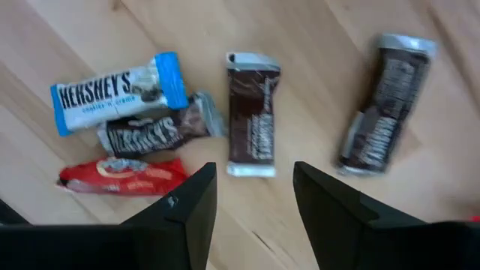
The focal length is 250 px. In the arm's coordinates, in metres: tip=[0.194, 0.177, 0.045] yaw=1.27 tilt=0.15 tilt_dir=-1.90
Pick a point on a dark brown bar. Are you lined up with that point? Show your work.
Dark brown bar: at (253, 124)
Where the gripper would land: (266, 139)
Gap right in the picture ≈ -0.008 m
Gap up in the picture ≈ 0.010 m
Picture right, in the arm's axes = (cos(yaw), sin(yaw)) = (cos(1.27), sin(1.27)) = (0.296, 0.955)
Picture up, in the arm's axes = (-sin(yaw), cos(yaw)) = (-0.955, 0.296)
Move = gap right * picture right + gap up * picture up = -0.008 * (0.296, 0.955) + 0.010 * (-0.955, 0.296) = (-0.012, -0.005) m
Target = tip + move = (0.194, 0.177) + (-0.012, -0.005) = (0.182, 0.172) m
Distance to move = sqrt((-0.012)^2 + (-0.005)^2) = 0.013 m
Lined up (within 0.02 m)? 0.013 < 0.02, so yes
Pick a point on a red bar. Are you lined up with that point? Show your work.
Red bar: at (121, 174)
Where the gripper would land: (266, 139)
Gap right in the picture ≈ -0.089 m
Gap up in the picture ≈ -0.022 m
Picture right, in the arm's axes = (cos(yaw), sin(yaw)) = (cos(1.27), sin(1.27)) = (0.296, 0.955)
Picture up, in the arm's axes = (-sin(yaw), cos(yaw)) = (-0.955, 0.296)
Move = gap right * picture right + gap up * picture up = -0.089 * (0.296, 0.955) + (-0.022) * (-0.955, 0.296) = (-0.005, -0.092) m
Target = tip + move = (0.194, 0.177) + (-0.005, -0.092) = (0.189, 0.085) m
Distance to move = sqrt((-0.005)^2 + (-0.092)^2) = 0.092 m
Lined up (within 0.02 m)? 0.092 >= 0.02, so no
